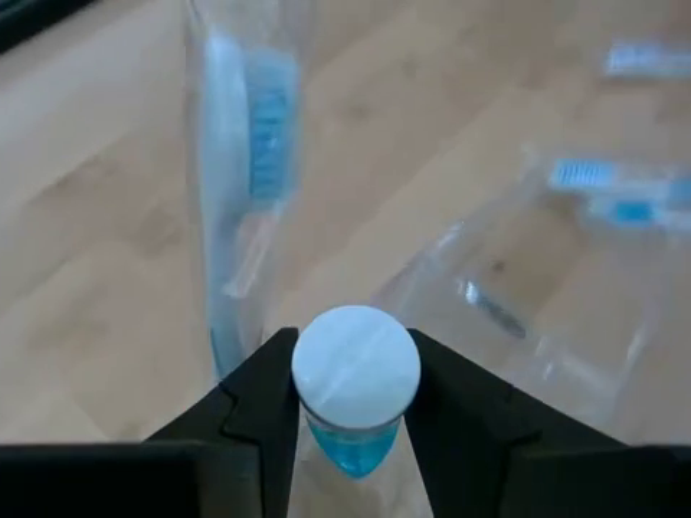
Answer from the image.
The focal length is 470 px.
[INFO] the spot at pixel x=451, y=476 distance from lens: 0.077 m.
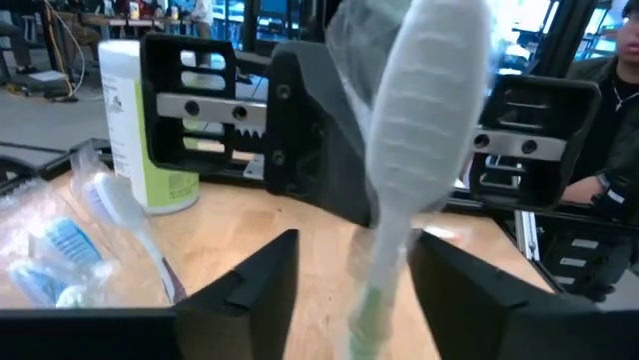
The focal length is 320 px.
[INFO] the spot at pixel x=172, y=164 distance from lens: 0.144 m.
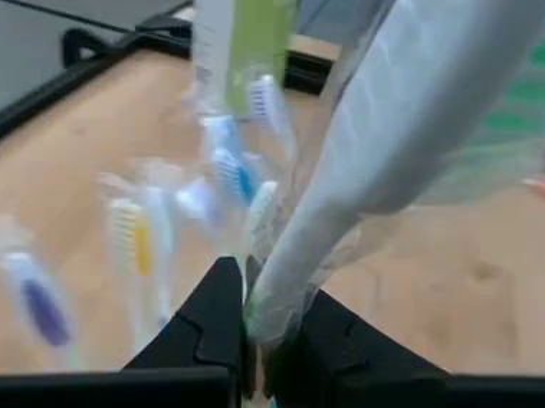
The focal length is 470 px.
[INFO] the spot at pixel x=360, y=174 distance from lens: 0.062 m.
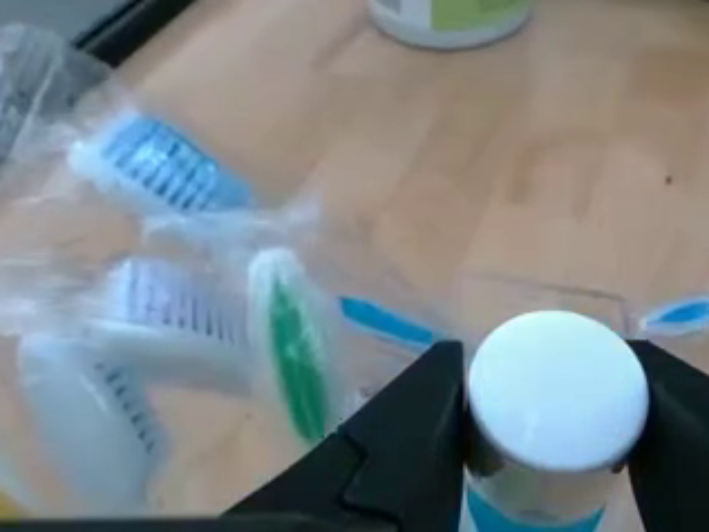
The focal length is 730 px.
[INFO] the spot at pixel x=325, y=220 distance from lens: 0.355 m.
